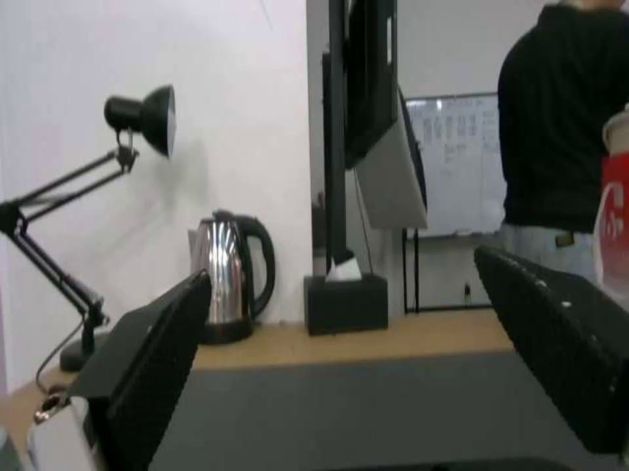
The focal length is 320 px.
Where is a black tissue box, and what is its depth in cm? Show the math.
Location: (339, 306)
Edge pixels: (305, 306), (387, 303)
Size in pixels = sqrt((387 - 305)^2 + (306 - 303)^2) = 82 px
Physical size: about 19.8 cm
Depth = focal length * physical size / size in pixels = 320 * 19.8 / 82 = 77.3 cm
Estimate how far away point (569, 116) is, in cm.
101.6
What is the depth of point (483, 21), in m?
2.555
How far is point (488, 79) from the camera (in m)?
2.569
